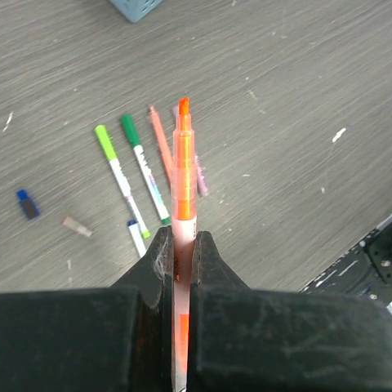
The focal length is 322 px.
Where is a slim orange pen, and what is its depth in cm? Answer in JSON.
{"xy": [161, 146], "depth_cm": 39.4}
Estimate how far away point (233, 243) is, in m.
0.418
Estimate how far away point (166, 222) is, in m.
0.390
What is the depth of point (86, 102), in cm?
38.0
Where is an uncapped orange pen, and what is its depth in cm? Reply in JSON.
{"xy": [183, 175], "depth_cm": 11.6}
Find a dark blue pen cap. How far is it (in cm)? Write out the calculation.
Position in the image: (26, 205)
Edge pixels: (18, 190), (35, 217)
Span in pixels = √((35 - 18)² + (217 - 190)²) = 32 px
Actual span ≈ 3.5 cm
Depth = focal length · actual span / span in pixels = 322 · 3.5 / 32 = 35.2 cm
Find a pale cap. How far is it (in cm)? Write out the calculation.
Position in the image: (76, 228)
Edge pixels: (65, 219), (90, 235)
Span in pixels = √((90 - 65)² + (235 - 219)²) = 30 px
Actual span ≈ 3.3 cm
Depth = focal length · actual span / span in pixels = 322 · 3.3 / 30 = 35.4 cm
